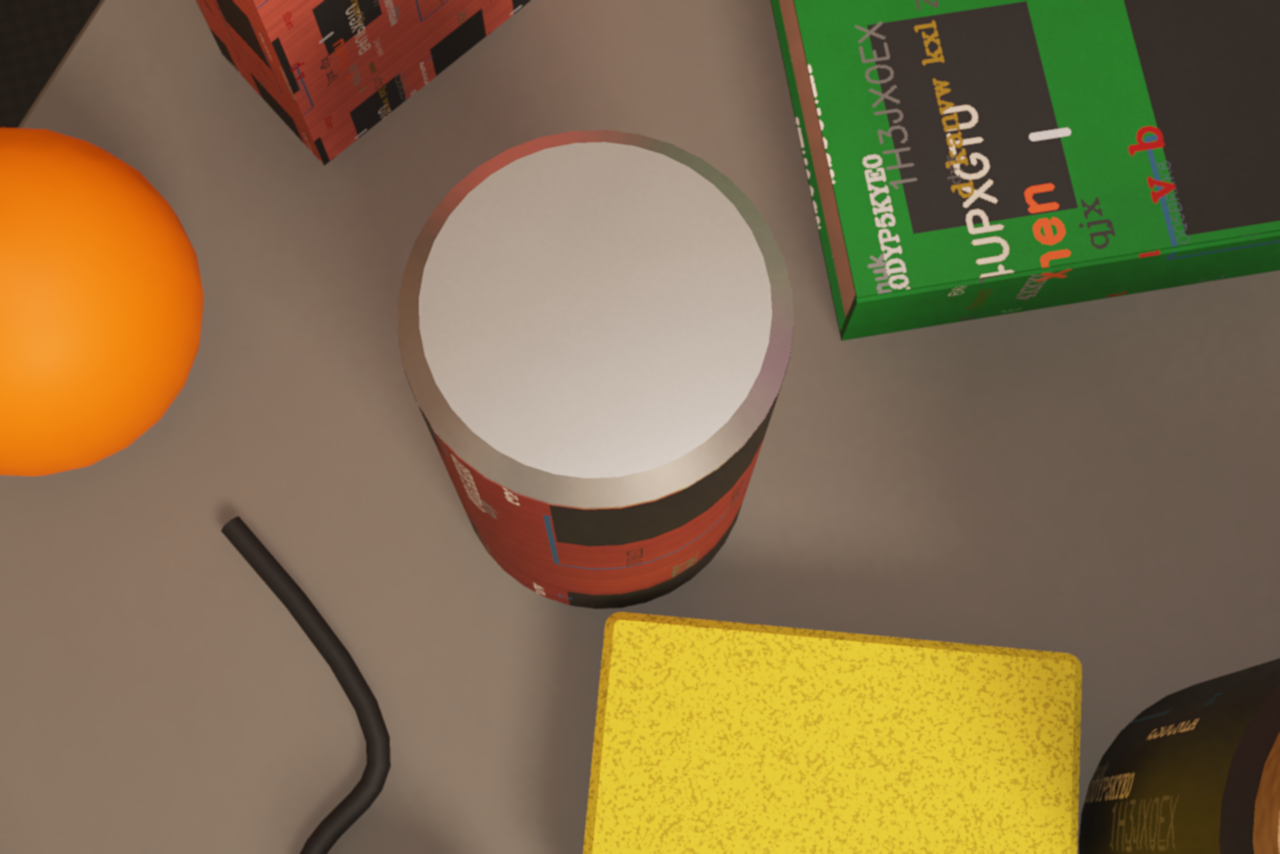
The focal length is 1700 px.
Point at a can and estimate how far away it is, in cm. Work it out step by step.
Position in the image: (597, 359)
Edge pixels: (398, 300), (768, 424)
Span in pixels = √((768 − 398)² + (424 − 300)²) = 390 px
Actual span ≈ 6.4 cm
Depth = focal length × actual span / span in pixels = 1700 × 6.4 / 390 = 27.9 cm
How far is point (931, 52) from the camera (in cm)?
39.3
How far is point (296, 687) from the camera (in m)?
0.39
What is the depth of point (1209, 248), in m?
0.38
